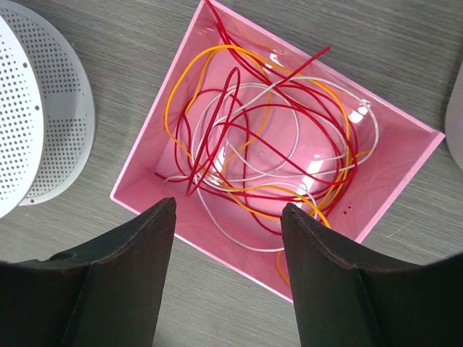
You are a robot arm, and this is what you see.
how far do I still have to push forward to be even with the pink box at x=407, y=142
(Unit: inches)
Roughly 2.1 in
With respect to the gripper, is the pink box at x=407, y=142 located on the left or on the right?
Right
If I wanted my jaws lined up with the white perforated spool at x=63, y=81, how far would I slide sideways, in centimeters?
Left 15.8 cm
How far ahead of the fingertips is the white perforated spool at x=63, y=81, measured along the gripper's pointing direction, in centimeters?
Roughly 15.4 cm
